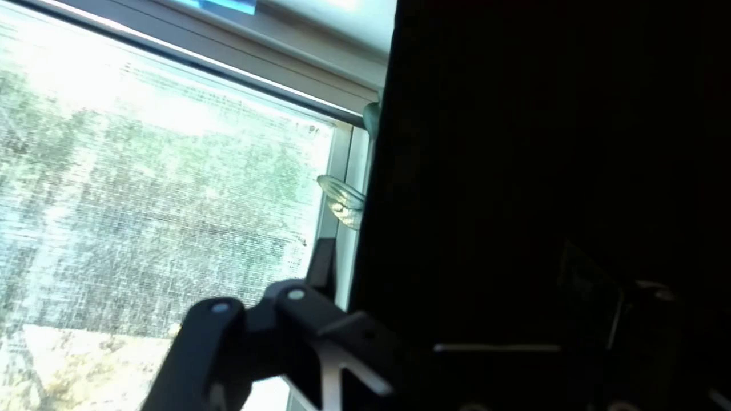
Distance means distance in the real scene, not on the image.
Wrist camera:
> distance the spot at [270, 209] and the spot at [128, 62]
0.154 metres
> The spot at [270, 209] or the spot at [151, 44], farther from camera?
the spot at [270, 209]
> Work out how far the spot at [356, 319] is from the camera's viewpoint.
0.097 metres
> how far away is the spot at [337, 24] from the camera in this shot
0.311 metres
